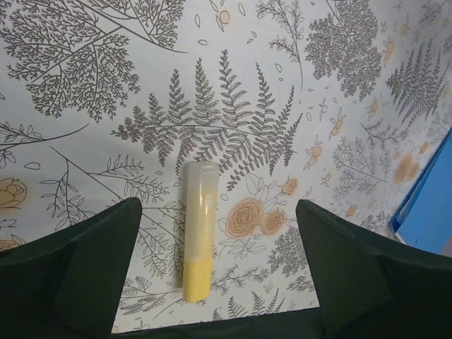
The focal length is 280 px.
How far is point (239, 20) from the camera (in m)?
0.18
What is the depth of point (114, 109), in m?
0.16
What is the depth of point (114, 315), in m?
0.12
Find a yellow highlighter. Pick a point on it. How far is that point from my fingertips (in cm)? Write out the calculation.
Where the fingertips would meet: pixel (217, 205), depth: about 14.9 cm
Yellow highlighter: pixel (203, 176), depth: about 19.1 cm
Forward = object depth - fingertip depth = 19.1 - 14.9 = 4.2 cm
Right of the fingertips: about -1.1 cm
Down from the fingertips: about -1.5 cm
Total distance = sqrt(forward^2 + right^2 + down^2) = sqrt(4.2^2 + (-1.1)^2 + (-1.5)^2) = 4.6 cm
